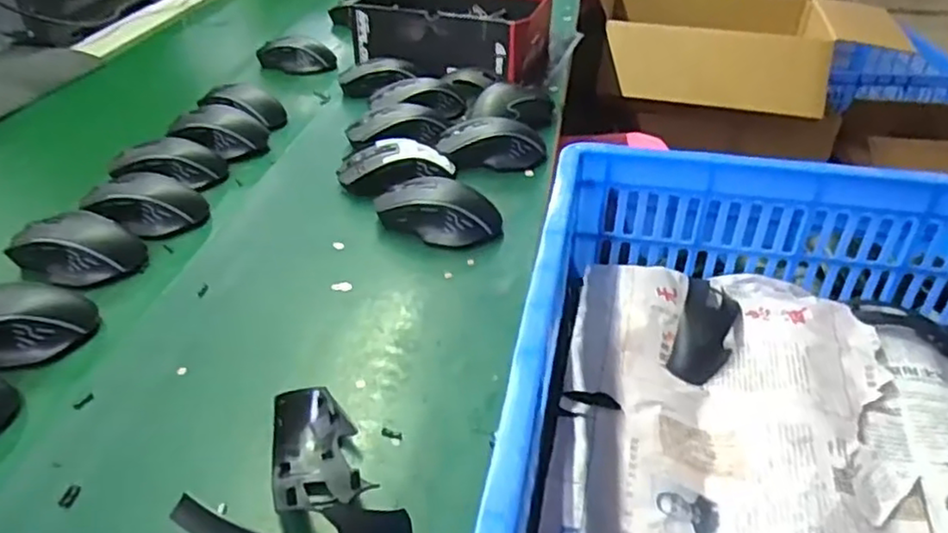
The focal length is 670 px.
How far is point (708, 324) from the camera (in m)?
0.576
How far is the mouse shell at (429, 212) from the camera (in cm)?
61.6
